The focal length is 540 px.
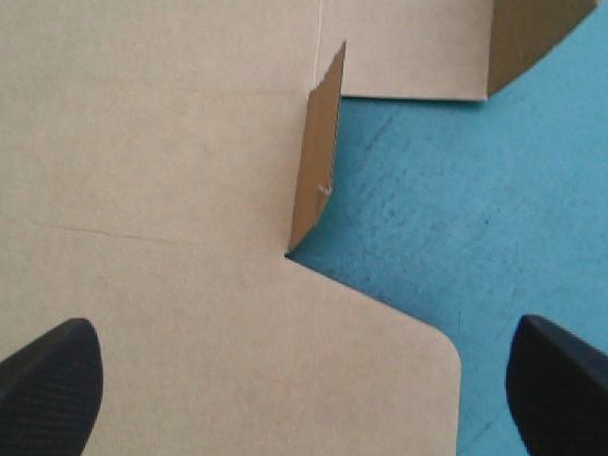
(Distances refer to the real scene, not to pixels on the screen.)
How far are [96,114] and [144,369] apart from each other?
0.161m

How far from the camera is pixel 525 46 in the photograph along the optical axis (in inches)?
10.66

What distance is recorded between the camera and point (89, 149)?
1.108 feet

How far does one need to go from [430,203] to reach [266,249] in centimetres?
9.8

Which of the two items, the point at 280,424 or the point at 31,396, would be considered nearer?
the point at 31,396

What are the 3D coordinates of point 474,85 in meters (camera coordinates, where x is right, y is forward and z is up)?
(0.100, 0.318, 0.084)

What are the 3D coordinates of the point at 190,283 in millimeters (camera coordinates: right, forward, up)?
(-67, 318, -33)

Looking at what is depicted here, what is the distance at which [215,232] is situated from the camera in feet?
1.054

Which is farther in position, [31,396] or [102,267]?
[102,267]

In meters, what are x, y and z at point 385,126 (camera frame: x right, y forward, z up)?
(0.048, 0.321, 0.061)

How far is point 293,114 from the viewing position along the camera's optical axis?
12.88 inches

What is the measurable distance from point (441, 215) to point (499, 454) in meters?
0.128

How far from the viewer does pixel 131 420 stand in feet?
1.017

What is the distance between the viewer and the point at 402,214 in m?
0.312

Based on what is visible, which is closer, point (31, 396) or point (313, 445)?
point (31, 396)

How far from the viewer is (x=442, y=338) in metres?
0.299

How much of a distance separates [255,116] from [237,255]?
0.282 feet

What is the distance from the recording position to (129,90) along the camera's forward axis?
34.1 cm

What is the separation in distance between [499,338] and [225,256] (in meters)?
0.159

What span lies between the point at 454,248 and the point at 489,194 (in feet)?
0.122

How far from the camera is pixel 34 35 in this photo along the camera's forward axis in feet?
1.160
